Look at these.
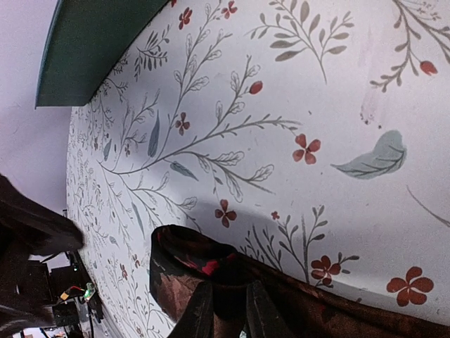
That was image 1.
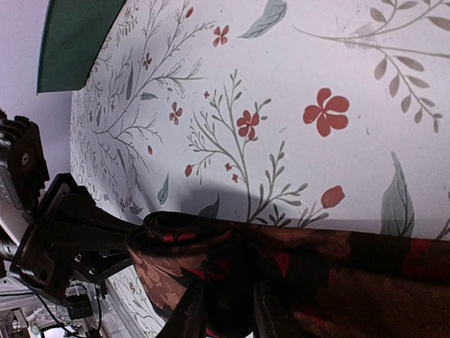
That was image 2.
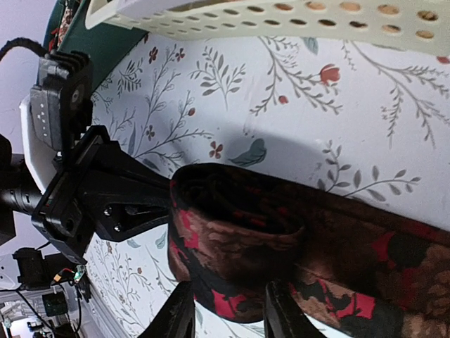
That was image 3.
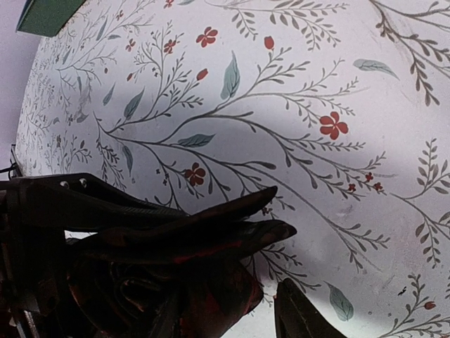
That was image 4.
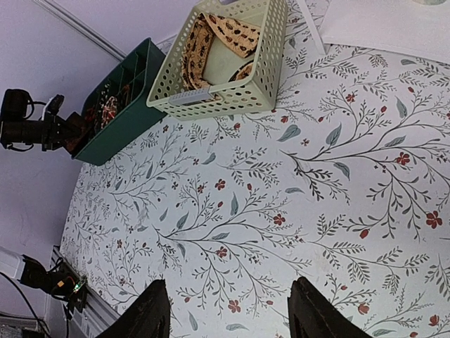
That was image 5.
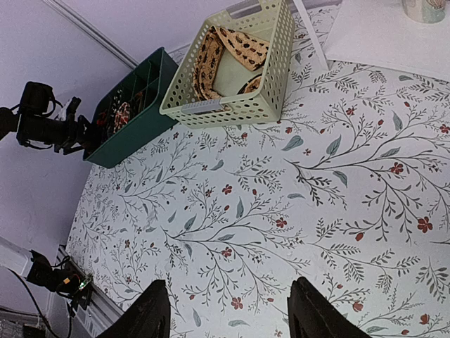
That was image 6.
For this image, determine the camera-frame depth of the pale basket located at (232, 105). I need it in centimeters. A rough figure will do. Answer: Around 34cm
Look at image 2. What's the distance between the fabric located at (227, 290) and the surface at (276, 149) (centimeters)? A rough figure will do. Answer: Around 6cm
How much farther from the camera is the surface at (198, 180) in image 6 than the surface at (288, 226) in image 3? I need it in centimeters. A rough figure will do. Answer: 30cm
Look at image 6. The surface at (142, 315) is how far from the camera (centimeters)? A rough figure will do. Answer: Around 6cm
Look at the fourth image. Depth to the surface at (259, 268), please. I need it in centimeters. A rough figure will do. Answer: Around 13cm
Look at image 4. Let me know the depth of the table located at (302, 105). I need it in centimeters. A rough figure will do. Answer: Around 12cm
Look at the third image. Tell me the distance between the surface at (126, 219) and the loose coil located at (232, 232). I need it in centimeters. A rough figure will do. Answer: Around 11cm
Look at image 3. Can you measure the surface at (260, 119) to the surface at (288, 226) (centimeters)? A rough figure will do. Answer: Around 7cm
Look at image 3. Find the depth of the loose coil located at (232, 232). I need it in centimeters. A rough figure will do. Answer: Around 10cm
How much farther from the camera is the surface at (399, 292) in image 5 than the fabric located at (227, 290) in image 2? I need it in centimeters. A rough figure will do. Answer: 9cm
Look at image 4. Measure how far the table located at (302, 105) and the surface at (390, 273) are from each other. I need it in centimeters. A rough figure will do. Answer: Around 10cm
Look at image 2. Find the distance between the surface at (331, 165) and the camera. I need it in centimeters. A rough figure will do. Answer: Around 8cm
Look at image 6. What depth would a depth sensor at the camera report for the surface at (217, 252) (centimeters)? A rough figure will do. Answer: Around 33cm
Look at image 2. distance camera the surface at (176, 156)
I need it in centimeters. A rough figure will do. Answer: Around 14cm
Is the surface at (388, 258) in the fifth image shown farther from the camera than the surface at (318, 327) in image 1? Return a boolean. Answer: True
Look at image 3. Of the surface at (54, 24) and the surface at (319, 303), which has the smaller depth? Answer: The surface at (319, 303)
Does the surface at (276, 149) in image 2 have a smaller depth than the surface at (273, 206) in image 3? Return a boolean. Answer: True
